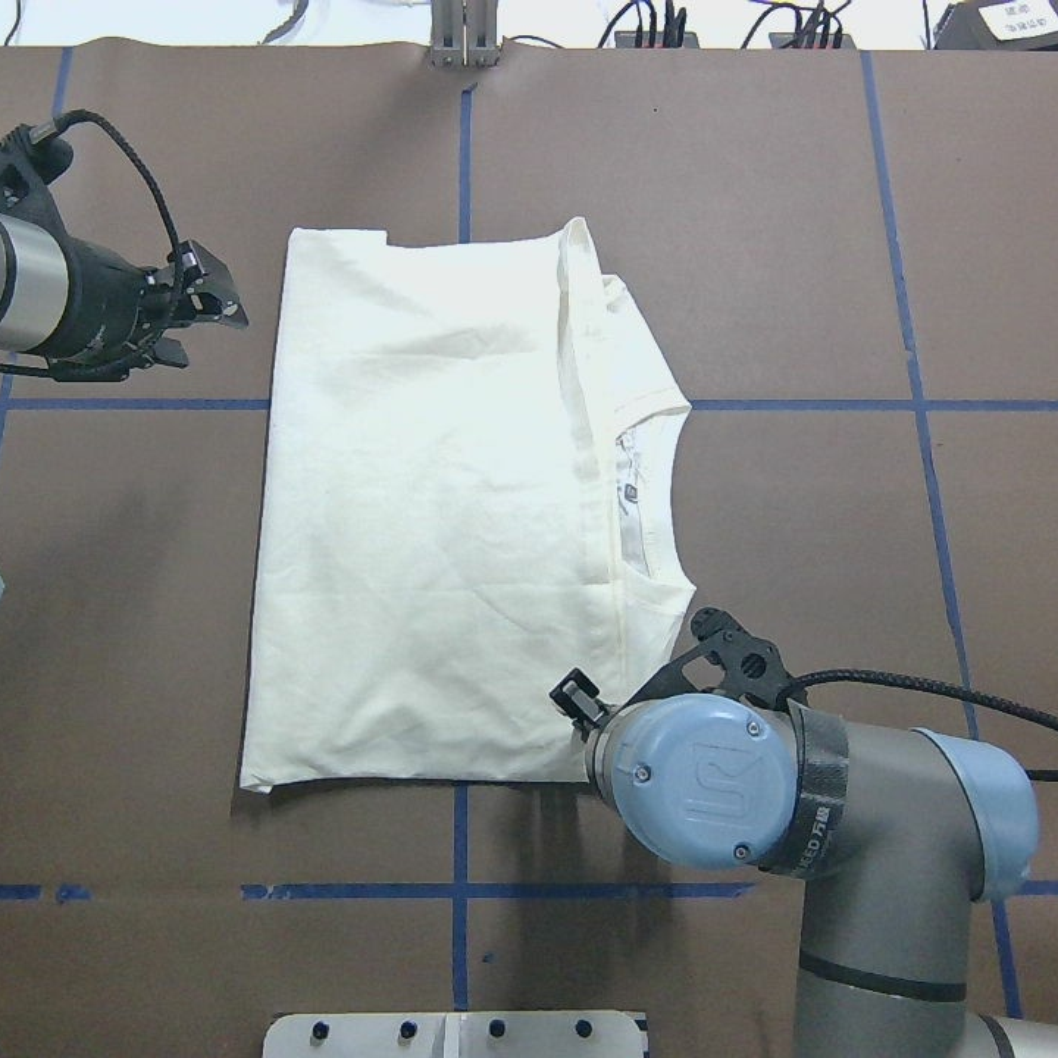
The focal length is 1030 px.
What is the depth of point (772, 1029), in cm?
72.8
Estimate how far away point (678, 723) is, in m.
0.459
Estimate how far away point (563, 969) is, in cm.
73.7
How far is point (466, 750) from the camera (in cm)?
78.1
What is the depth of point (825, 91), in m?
1.027
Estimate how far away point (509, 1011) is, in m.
0.715
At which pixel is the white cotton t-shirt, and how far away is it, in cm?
(470, 447), 87.5 cm
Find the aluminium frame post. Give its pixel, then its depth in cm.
(463, 34), 99.2 cm
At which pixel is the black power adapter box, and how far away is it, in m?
(964, 25), 1.117 m
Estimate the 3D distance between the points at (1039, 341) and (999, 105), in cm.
26.9
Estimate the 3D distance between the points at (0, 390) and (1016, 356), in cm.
90.2
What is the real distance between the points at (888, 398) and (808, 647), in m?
0.242
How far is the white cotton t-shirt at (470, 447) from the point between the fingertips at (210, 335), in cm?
23.2
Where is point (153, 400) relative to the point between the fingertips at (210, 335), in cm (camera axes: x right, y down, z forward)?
-8.4, 3.3, 12.5
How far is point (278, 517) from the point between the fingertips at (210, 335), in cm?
15.8
